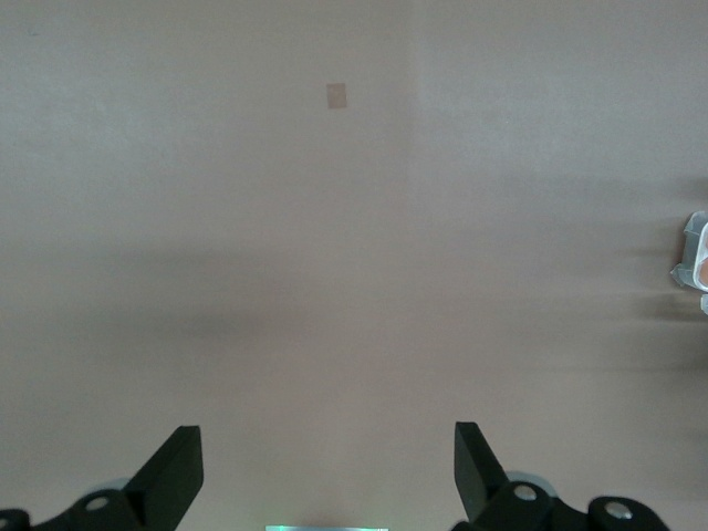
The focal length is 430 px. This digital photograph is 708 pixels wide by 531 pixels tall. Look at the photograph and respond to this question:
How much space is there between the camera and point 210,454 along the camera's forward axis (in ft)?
2.085

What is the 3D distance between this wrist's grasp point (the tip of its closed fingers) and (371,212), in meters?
0.426

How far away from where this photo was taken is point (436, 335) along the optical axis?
23.72 inches

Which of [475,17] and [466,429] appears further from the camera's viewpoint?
[475,17]

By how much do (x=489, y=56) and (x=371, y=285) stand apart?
1.071 feet

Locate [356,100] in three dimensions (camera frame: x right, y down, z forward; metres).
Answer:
(-0.001, -0.214, 0.538)

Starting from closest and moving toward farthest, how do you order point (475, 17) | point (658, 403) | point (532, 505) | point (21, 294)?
point (532, 505) → point (475, 17) → point (21, 294) → point (658, 403)

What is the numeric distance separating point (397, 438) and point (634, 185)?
481mm

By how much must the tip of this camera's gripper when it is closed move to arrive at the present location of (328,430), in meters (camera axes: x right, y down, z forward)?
(-0.033, 0.174, 0.466)

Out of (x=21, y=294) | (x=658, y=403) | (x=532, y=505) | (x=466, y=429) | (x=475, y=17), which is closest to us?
(x=532, y=505)

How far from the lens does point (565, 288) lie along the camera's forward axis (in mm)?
591

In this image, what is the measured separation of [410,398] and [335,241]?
0.253 meters

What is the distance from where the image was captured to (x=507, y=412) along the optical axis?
24.74 inches

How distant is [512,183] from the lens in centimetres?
56.1

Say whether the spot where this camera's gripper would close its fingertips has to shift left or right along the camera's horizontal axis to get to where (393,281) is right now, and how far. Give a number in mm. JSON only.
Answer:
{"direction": "right", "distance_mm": 59}

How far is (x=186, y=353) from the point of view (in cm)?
60.3

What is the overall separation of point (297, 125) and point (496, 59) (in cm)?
26.2

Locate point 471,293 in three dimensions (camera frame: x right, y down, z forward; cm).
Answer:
(15.8, 3.2, 59.1)

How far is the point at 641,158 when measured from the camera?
21.94 inches

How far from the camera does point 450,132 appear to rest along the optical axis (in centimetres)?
54.7

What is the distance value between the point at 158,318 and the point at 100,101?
0.288m

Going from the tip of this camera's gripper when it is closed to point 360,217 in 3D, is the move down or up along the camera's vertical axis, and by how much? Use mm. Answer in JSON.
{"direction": "up", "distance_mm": 132}

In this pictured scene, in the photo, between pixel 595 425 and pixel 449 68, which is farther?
pixel 595 425

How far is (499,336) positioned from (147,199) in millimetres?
513

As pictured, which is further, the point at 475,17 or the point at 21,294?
the point at 21,294

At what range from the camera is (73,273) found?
577mm

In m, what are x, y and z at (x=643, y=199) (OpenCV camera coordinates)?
(0.382, -0.094, 0.568)
